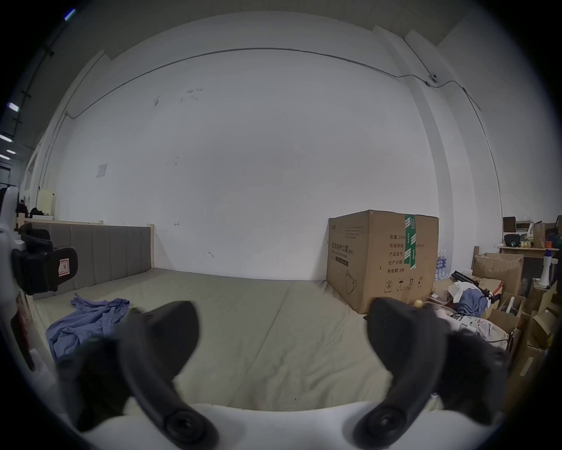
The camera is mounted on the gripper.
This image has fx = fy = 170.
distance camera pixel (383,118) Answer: Roughly 135 centimeters
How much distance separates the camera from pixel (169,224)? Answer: Roughly 124 centimeters
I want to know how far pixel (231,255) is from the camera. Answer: Roughly 126 centimeters
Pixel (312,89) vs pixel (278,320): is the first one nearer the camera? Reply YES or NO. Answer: NO
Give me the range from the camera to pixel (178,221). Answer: Roughly 124 centimeters
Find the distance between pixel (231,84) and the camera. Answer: Roughly 130 centimeters
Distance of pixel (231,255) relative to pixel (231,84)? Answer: Roughly 174 centimeters
